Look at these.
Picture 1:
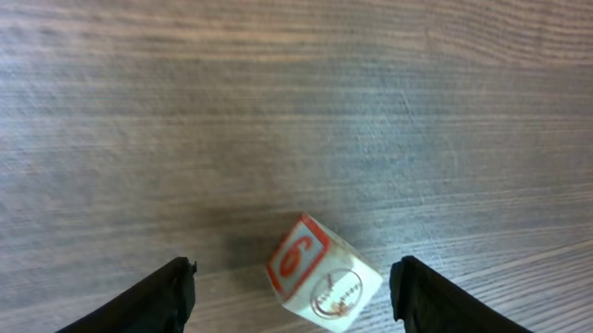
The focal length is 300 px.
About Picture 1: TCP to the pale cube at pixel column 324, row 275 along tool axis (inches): 0.2
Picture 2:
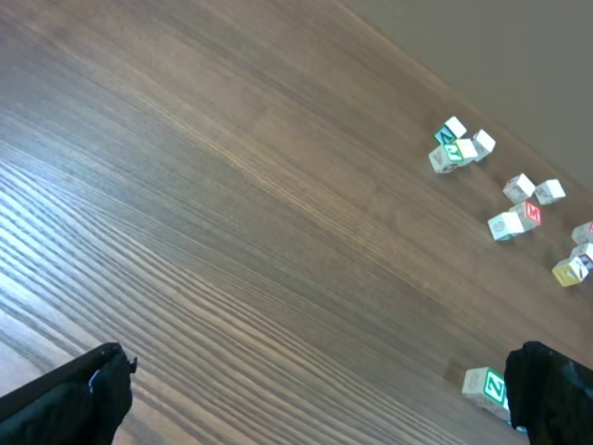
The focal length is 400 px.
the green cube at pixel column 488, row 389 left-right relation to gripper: right
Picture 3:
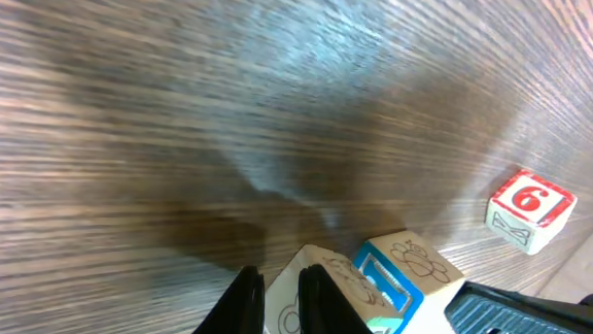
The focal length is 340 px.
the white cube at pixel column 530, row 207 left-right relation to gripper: right
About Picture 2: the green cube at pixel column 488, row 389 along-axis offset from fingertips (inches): 8.7
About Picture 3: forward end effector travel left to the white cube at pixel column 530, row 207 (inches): 3.1
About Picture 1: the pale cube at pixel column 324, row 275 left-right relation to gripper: right
